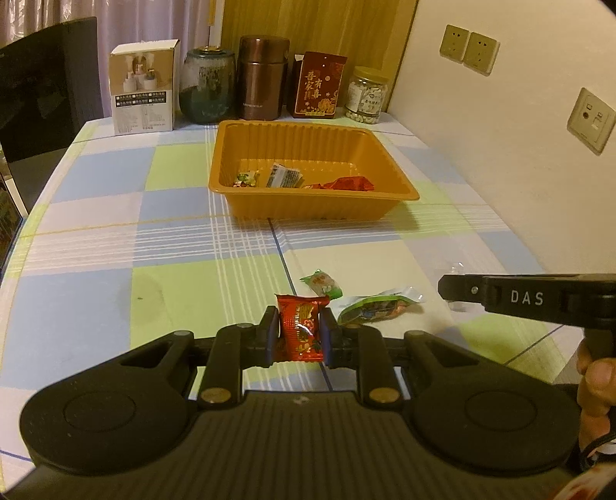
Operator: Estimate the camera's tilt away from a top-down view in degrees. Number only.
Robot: 44
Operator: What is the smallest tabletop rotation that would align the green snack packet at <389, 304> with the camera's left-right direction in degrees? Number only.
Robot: 17
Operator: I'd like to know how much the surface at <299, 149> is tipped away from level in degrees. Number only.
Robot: 76
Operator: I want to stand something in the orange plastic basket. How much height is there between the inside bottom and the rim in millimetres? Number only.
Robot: 62
